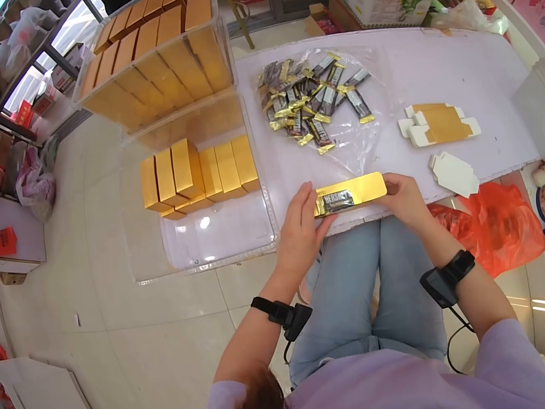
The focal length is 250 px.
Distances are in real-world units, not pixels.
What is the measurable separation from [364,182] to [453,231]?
1.906 ft

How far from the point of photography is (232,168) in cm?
44.9

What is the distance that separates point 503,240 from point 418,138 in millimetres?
725

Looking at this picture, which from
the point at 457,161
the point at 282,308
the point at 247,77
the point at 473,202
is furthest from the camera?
the point at 473,202

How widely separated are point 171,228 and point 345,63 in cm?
53.7

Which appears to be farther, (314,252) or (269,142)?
(269,142)

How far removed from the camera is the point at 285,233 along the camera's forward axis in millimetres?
415

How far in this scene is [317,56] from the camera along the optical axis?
0.509m

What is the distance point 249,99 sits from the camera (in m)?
0.522

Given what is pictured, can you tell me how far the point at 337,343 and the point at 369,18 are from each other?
108.5 cm

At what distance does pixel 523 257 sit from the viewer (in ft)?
1.972

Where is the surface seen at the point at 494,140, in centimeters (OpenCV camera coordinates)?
(52.7, -16.2, 41.7)

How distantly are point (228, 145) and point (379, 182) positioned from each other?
0.282 metres

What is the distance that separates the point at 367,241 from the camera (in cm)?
46.4

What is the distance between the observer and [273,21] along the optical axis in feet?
3.953

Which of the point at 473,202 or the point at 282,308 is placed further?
the point at 473,202

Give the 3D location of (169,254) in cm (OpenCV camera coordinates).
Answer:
(-22.2, 10.4, 49.4)

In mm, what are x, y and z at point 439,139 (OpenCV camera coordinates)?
(342, -139, 424)

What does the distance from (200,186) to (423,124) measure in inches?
18.27

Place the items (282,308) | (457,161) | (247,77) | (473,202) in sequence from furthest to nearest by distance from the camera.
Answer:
(473,202) > (247,77) > (457,161) > (282,308)

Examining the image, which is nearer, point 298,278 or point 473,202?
point 298,278

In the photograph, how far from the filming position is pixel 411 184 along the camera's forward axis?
1.224 ft

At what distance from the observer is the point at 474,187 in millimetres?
397
